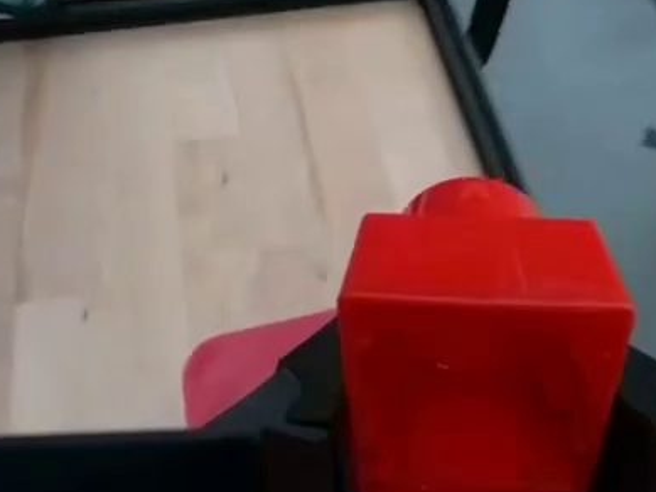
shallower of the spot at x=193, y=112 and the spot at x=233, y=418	the spot at x=233, y=418
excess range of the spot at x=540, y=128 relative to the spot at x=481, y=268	157.2 cm
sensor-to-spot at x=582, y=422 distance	6.6 cm
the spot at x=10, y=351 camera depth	33.8 cm
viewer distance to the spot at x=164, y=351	33.6 cm
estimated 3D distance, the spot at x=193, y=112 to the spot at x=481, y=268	37.6 cm
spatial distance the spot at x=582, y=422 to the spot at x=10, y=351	34.5 cm
